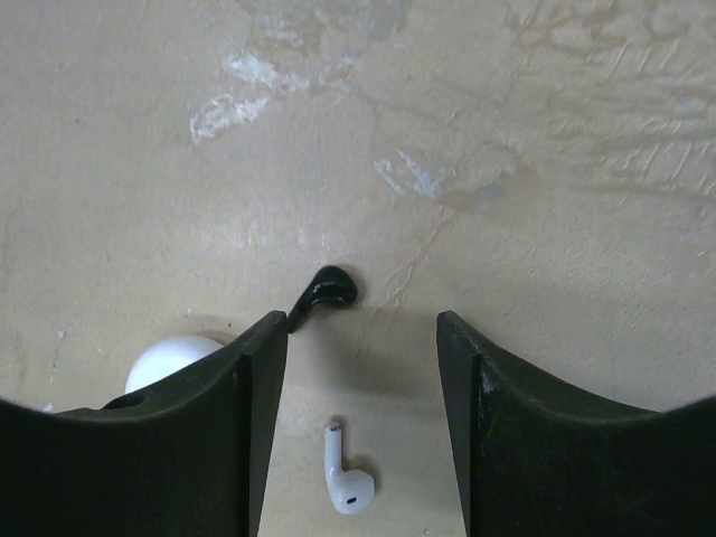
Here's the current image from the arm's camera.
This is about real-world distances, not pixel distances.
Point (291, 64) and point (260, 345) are four inches apart.
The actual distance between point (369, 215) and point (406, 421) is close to three inches.
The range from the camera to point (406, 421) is six inches.
